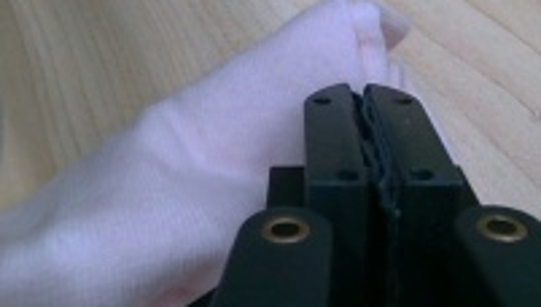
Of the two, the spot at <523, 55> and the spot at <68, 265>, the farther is the spot at <523, 55>.
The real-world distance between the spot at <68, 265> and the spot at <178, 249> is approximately 1.7 cm.
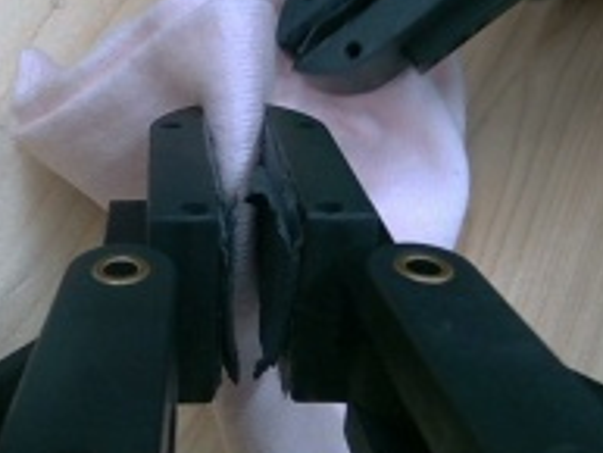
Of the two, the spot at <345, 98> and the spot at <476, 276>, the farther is the spot at <345, 98>.
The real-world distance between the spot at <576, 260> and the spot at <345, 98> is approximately 7.8 cm.
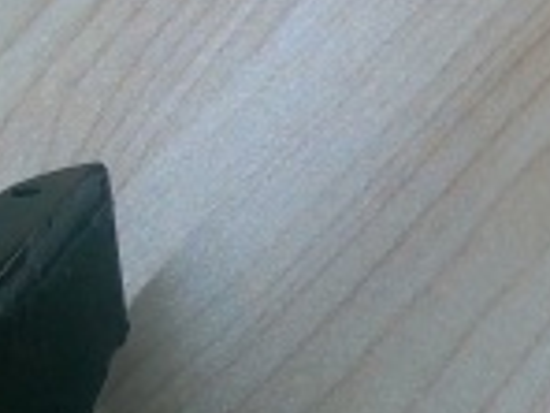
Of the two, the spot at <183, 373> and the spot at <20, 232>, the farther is the spot at <183, 373>.
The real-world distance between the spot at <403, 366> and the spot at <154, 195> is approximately 4.1 cm.
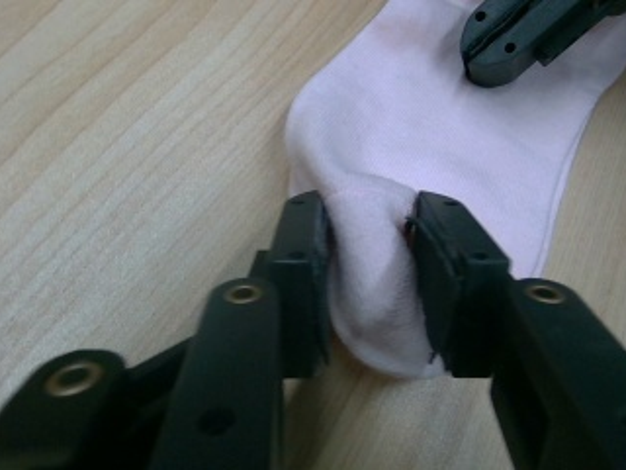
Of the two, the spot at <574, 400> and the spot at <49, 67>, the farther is the spot at <49, 67>.
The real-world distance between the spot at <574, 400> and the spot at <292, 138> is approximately 8.6 cm.
